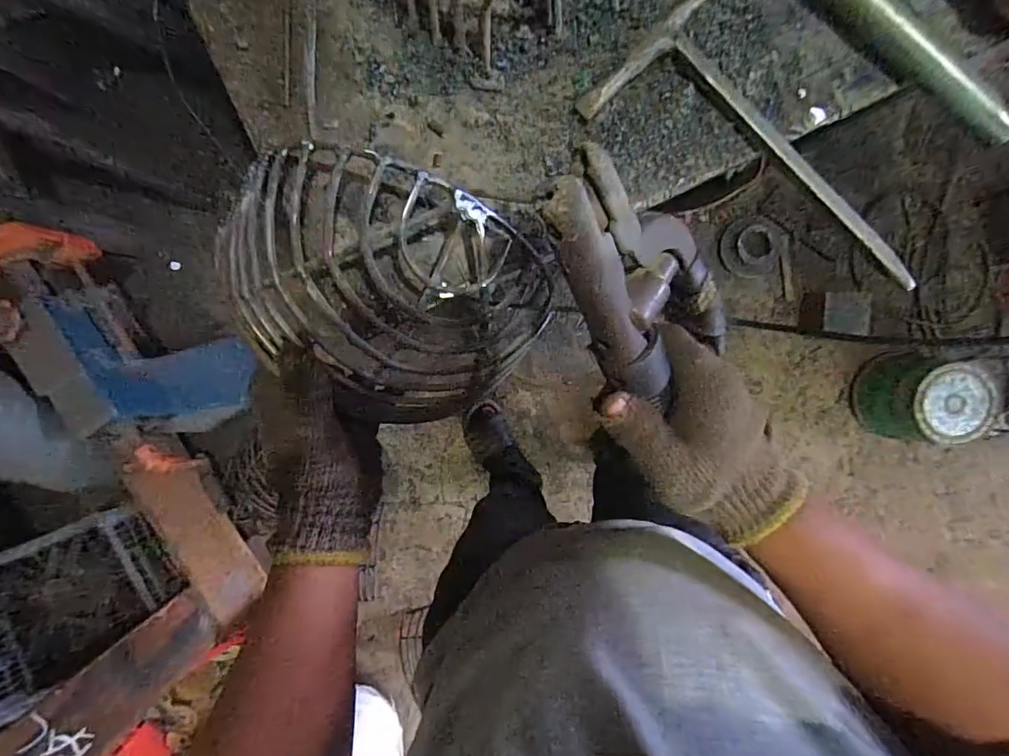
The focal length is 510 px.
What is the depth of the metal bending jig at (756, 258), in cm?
113.4
